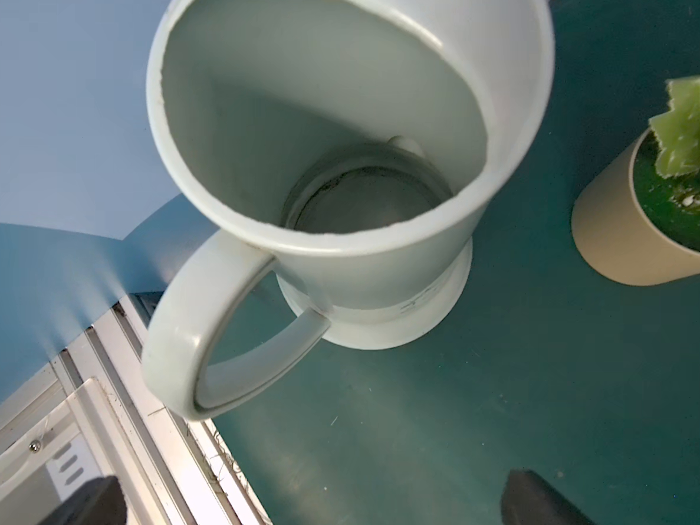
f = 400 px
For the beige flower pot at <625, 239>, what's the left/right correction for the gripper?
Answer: 173 millimeters right.
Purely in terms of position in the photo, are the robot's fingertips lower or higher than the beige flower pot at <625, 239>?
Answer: Lower.
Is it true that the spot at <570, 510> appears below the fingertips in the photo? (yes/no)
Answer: Yes.
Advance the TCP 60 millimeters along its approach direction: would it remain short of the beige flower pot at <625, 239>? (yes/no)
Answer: Yes.
